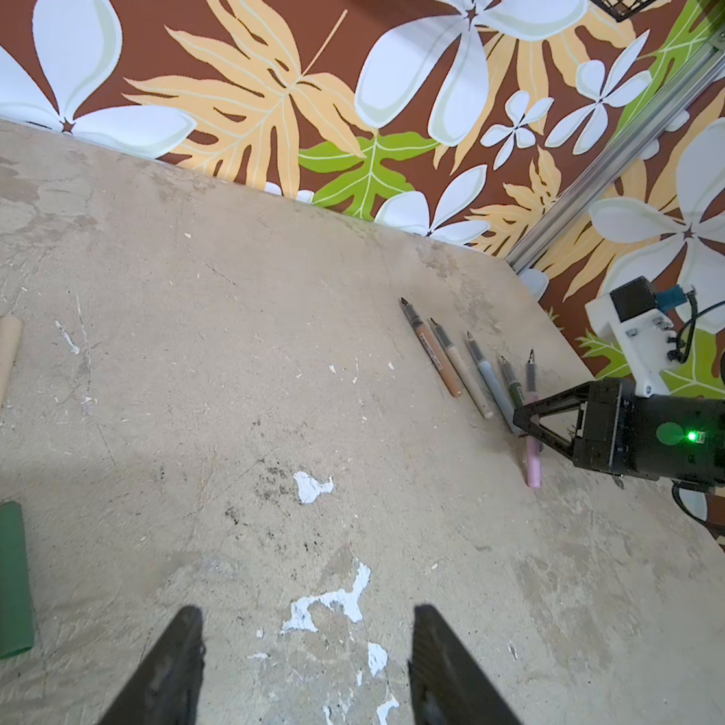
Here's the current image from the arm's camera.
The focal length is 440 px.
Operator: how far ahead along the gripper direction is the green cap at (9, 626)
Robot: 5.3cm
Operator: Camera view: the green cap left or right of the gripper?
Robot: Left
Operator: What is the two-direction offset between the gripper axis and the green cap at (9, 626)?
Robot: Left 11.5cm, down 6.7cm
